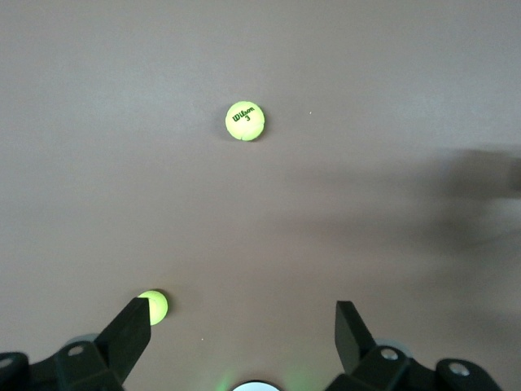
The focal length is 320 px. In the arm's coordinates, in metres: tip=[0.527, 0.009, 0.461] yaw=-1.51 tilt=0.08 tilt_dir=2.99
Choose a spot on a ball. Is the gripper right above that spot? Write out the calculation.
Ball: at (245, 116)
Going straight down, the gripper lands at: (261, 191)
Error right in the image ≈ -0.025 m
Error up in the image ≈ 0.139 m
Image right, in the arm's axes = (cos(yaw), sin(yaw)) = (cos(-1.51), sin(-1.51)) = (0.061, -0.998)
Image up, in the arm's axes = (-sin(yaw), cos(yaw)) = (0.998, 0.061)
Move = error right × image right + error up × image up = -0.025 × (0.061, -0.998) + 0.139 × (0.998, 0.061) = (0.137, 0.033) m
Goal = tip + move = (0.527, 0.009) + (0.137, 0.033) = (0.664, 0.042) m
Distance to move = √(0.137² + 0.033²) = 0.141 m
Lined up (within 0.02 m)? 0.141 ≥ 0.02, so no
